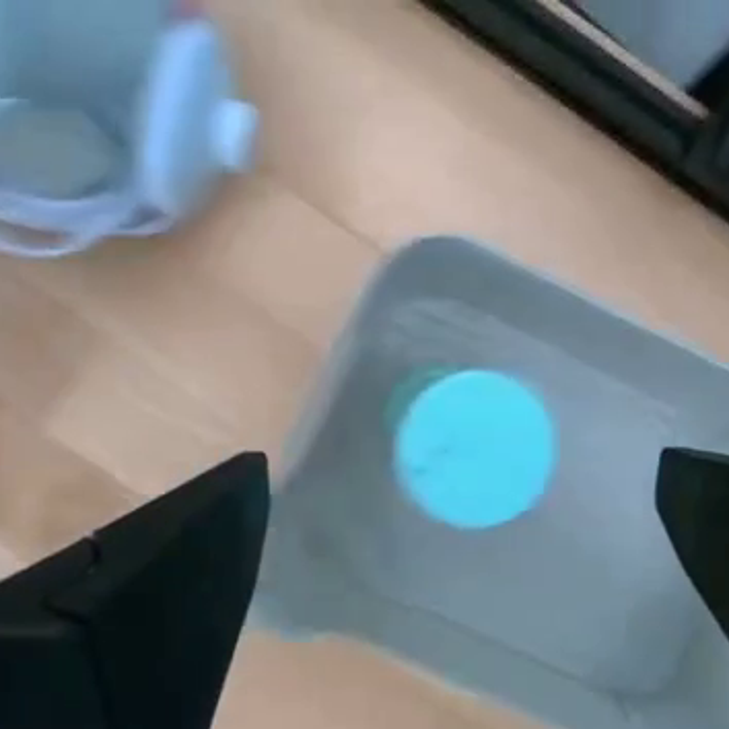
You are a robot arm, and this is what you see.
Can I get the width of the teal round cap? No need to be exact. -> 4 centimeters.
